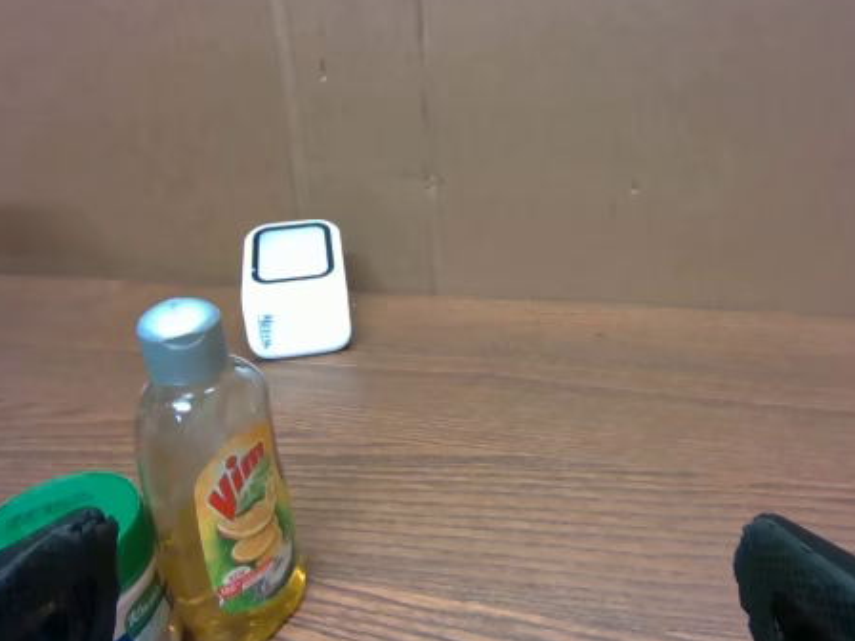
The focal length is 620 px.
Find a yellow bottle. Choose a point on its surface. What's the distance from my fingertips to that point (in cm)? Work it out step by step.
Where the fingertips would meet: pixel (441, 543), depth ≈ 9.5 cm
Yellow bottle: pixel (212, 483), depth ≈ 24.8 cm
Ahead = object depth − fingertip depth = 24.8 − 9.5 = 15.3 cm
Right of the fingertips ≈ -9.2 cm
Down from the fingertips ≈ 3.2 cm
Total distance = √(ahead² + right² + down²) = √(15.3² + (-9.2)² + 3.2²) = 18.1 cm
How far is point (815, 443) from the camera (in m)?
0.406
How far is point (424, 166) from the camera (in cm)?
60.7
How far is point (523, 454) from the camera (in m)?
0.410
